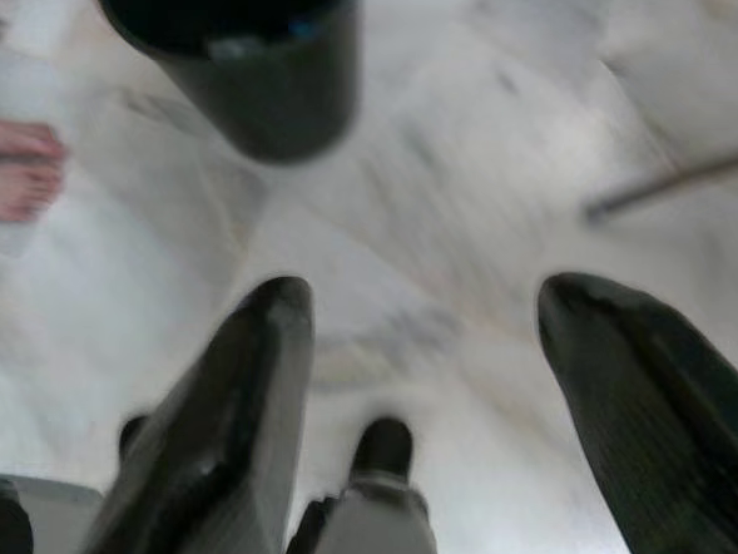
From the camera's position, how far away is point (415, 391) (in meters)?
0.679

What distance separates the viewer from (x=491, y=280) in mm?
708

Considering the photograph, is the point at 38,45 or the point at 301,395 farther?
the point at 38,45

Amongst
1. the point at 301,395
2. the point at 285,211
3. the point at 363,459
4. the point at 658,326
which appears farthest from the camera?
the point at 285,211

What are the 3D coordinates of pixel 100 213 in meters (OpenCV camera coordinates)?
(-0.423, -0.099, 0.792)

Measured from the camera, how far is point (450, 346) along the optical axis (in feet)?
2.265

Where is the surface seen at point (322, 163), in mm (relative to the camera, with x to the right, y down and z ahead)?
(-72, -171, 767)

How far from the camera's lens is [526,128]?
77.1cm

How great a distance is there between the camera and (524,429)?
2.178 feet

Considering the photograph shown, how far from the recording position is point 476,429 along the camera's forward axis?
66.6 cm

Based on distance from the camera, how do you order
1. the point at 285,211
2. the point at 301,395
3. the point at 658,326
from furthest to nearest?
the point at 285,211
the point at 301,395
the point at 658,326

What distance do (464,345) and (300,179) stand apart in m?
0.343

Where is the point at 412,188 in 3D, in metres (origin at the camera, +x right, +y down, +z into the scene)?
(0.063, -0.130, 0.746)

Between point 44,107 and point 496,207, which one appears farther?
point 44,107

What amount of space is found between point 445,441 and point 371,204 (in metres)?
0.345

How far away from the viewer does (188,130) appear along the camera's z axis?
820mm

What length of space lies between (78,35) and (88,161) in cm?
23.8

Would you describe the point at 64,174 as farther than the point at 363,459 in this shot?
Yes

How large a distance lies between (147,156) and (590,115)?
709 millimetres

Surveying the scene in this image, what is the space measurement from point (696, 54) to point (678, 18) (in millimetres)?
70

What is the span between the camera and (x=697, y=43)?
33.69 inches

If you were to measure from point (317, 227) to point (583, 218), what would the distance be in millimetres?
385

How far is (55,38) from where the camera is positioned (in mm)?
871
